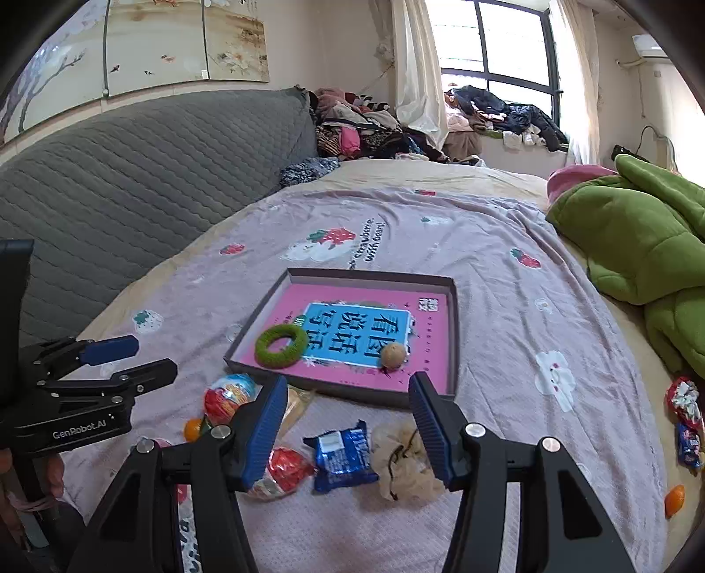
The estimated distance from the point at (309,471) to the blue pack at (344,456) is 0.04 metres.
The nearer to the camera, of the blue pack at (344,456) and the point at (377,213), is the blue pack at (344,456).
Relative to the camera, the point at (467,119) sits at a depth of 1.92 metres.
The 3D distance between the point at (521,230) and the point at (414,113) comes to 1.91 metres.
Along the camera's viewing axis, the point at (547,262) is 0.47 metres out.
